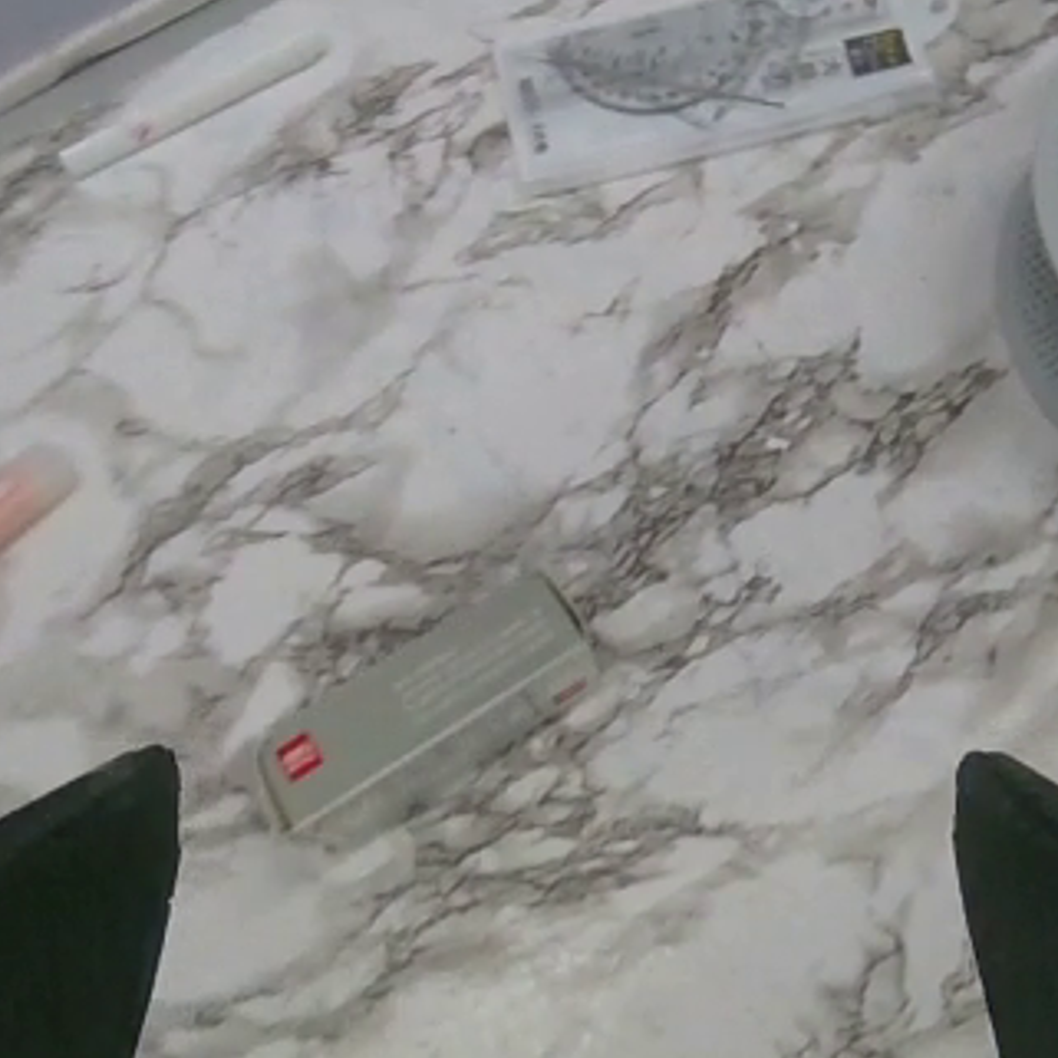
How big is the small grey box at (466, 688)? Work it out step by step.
Real size: about 11.5 cm
Endpoints: (271, 813), (574, 620)
Apparent size = sqrt((574 - 271)^2 + (813 - 620)^2) = 359 px
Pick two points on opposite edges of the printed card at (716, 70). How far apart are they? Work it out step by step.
Real size: about 17.9 cm
Endpoints: (510, 120), (924, 21)
Apparent size = sqrt((924 - 510)^2 + (120 - 21)^2) = 426 px
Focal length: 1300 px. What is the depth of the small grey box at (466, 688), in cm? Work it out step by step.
Distance = focal length * real size / apparent size = 1300 * 11.5 / 359 = 41.6 cm
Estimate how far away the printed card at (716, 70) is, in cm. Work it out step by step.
Distance = focal length * real size / apparent size = 1300 * 17.9 / 426 = 54.6 cm
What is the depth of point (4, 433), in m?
0.523
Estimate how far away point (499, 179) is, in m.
0.539
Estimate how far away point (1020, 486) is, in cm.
48.0
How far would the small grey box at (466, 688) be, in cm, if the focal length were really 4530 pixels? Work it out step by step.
Distance = focal length * real size / apparent size = 4530 * 11.5 / 359 = 145.1 cm
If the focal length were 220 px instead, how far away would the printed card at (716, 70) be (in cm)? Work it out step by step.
Distance = focal length * real size / apparent size = 220 * 17.9 / 426 = 9.2 cm
